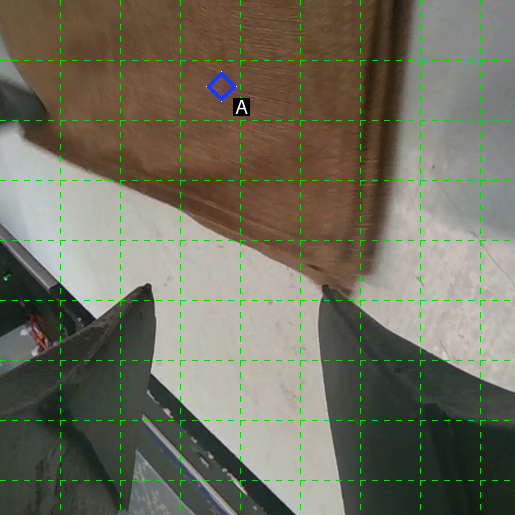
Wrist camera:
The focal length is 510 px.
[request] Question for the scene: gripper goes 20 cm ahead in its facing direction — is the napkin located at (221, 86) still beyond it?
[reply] no
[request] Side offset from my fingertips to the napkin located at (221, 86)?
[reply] 0.6 cm left
